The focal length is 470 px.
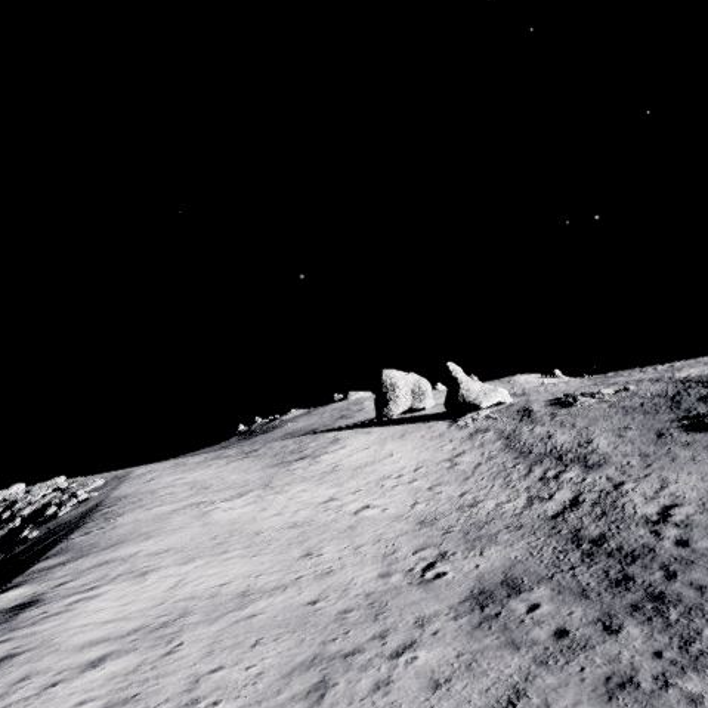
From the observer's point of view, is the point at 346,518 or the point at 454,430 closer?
the point at 346,518

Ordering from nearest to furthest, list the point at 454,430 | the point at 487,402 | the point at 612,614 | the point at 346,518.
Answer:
the point at 612,614 → the point at 346,518 → the point at 454,430 → the point at 487,402

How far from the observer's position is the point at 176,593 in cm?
1619

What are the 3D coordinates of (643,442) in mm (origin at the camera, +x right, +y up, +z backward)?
(18638, -5826, -28701)

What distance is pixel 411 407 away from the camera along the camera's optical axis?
59.7m

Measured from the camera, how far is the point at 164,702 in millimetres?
9282

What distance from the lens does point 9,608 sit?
16565 millimetres

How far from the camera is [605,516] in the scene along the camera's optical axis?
62.5 feet

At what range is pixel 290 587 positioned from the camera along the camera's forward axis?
15.9 meters

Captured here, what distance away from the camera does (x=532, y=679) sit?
812cm

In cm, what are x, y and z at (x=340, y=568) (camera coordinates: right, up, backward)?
(-44, -817, -1764)

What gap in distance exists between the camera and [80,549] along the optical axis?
77.1 ft

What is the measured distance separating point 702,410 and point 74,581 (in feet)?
123

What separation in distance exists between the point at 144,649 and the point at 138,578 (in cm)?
673

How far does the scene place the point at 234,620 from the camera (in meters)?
13.5

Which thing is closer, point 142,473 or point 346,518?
point 346,518

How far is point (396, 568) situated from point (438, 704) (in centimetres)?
946

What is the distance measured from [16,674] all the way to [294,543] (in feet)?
38.0

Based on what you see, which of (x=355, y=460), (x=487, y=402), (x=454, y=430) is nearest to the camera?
(x=355, y=460)

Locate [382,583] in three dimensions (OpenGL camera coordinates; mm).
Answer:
(995, -7778, -15599)

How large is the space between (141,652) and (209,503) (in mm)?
18737

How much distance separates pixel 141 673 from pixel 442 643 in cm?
677

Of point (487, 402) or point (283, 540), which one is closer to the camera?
point (283, 540)
